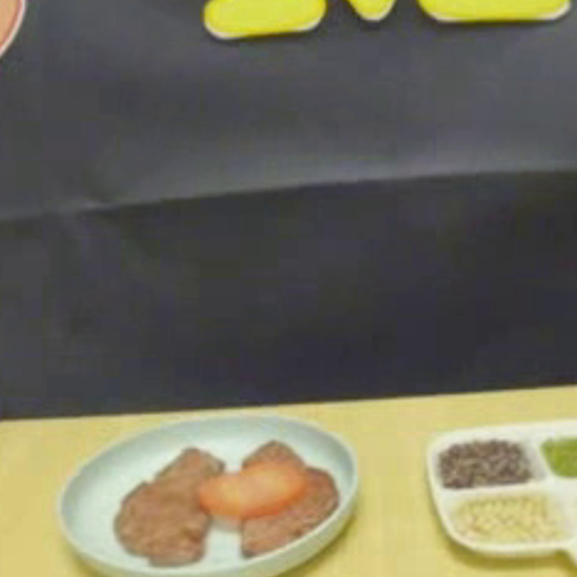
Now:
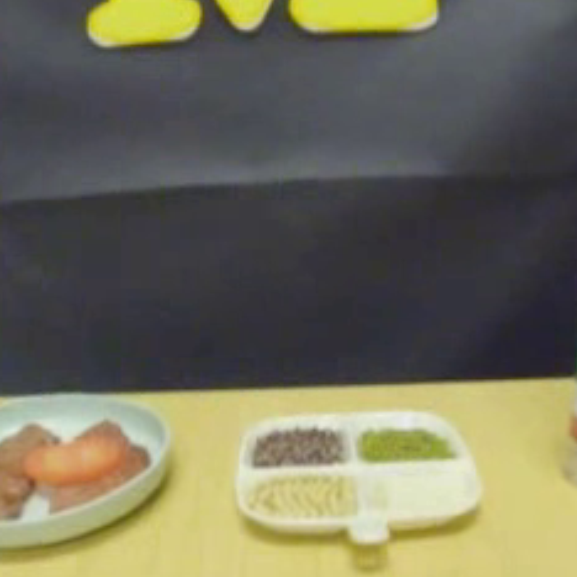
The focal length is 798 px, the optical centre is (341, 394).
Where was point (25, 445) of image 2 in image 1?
[192, 472]
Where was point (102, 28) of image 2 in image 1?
[220, 19]
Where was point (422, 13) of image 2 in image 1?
[555, 2]
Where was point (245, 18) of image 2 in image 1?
[372, 7]
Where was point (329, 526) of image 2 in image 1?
[543, 549]
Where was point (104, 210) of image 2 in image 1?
[237, 212]
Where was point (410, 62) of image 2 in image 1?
[542, 53]
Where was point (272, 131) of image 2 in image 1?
[405, 125]
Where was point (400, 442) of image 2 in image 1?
out of view
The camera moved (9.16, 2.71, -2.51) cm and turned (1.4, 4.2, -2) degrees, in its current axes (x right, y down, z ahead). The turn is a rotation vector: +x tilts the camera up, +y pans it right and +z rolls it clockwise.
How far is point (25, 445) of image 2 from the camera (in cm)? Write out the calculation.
Same point in image 1: (192, 472)
Lens distortion: too large to triangulate
Depth ≈ 57.7 cm
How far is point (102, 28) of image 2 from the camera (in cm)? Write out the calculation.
Same point in image 1: (220, 19)
Lens distortion: too large to triangulate
Depth ≈ 69.1 cm
